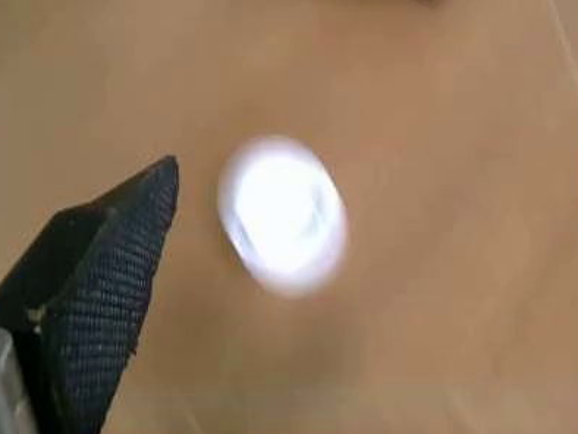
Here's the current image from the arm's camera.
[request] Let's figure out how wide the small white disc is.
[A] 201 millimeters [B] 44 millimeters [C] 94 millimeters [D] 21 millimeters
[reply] [C]
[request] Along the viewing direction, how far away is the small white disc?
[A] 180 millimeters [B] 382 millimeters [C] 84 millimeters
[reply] [B]
